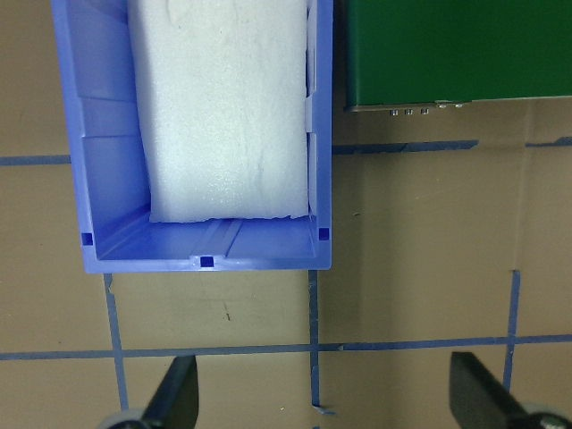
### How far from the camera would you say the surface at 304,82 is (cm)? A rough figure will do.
41 cm

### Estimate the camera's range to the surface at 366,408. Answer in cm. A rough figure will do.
53 cm

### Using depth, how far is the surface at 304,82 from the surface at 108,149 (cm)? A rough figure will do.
19 cm

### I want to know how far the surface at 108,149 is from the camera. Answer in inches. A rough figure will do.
14 in

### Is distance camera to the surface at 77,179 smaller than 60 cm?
yes

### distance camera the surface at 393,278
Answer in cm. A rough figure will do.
49 cm

